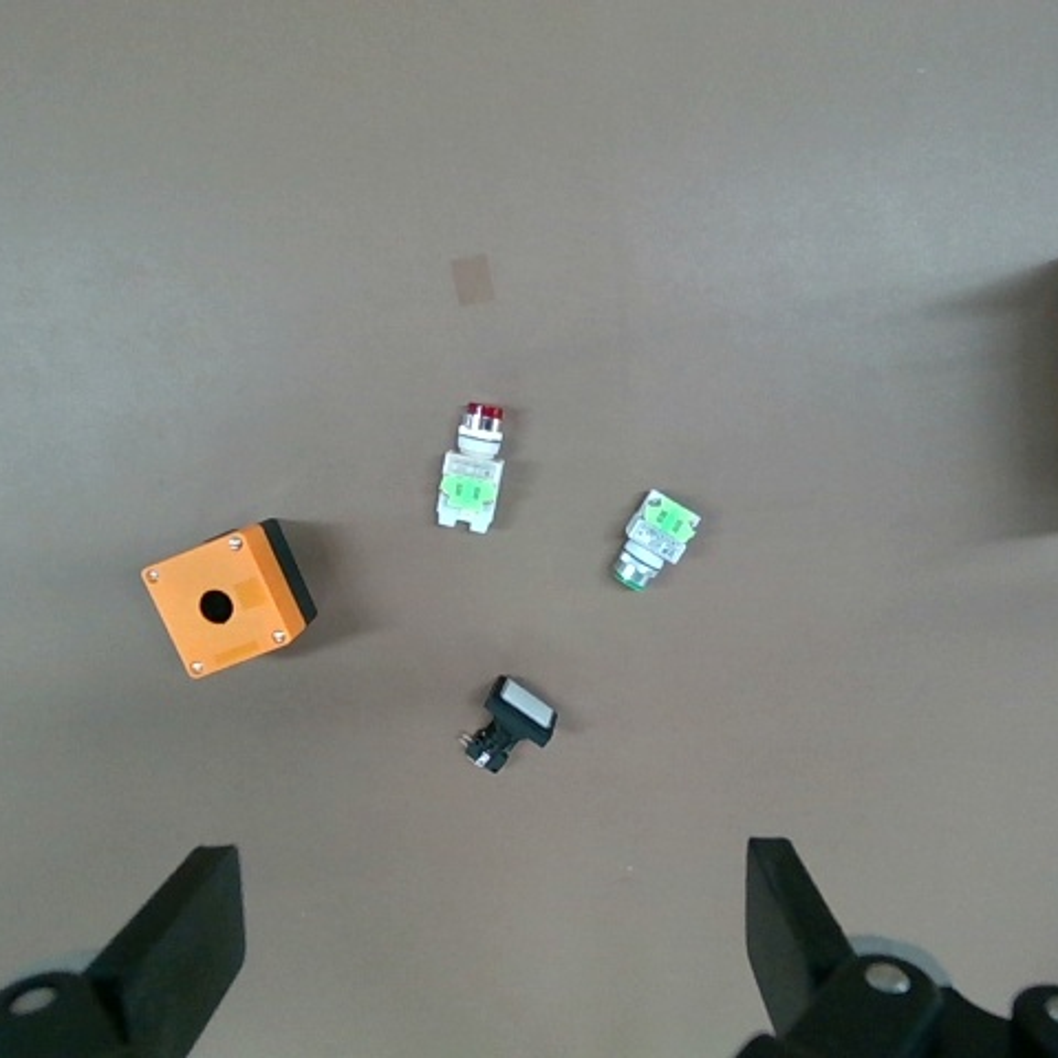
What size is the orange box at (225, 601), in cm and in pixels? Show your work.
Actual size ≈ 8.8 cm
Edge pixels: (165, 627), (297, 572)
Apparent size = √((297 − 165)² + (627 − 572)²) = 143 px
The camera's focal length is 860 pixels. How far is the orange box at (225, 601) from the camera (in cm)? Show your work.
Depth = focal length × actual size / apparent size = 860 × 8.8 / 143 = 52.9 cm
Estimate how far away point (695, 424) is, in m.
0.572
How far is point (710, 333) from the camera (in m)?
0.562
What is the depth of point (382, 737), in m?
0.614
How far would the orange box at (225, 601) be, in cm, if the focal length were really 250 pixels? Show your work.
Depth = focal length × actual size / apparent size = 250 × 8.8 / 143 = 15.4 cm
